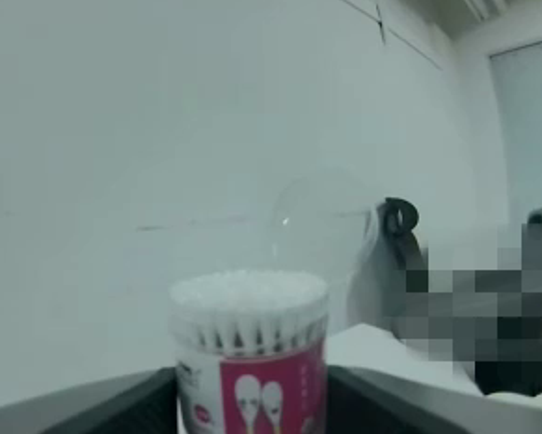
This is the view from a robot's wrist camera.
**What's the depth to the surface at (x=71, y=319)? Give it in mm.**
I'd say 548 millimetres.

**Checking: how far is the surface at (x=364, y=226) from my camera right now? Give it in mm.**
1165 millimetres from the camera.

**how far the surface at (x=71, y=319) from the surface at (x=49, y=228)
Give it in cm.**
It's about 22.2 centimetres.

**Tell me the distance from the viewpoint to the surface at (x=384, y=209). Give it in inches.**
Looks like 49.4 inches.

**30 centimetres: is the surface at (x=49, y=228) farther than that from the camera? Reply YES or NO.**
YES

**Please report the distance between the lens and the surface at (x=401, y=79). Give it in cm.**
Looks like 144.5 centimetres.

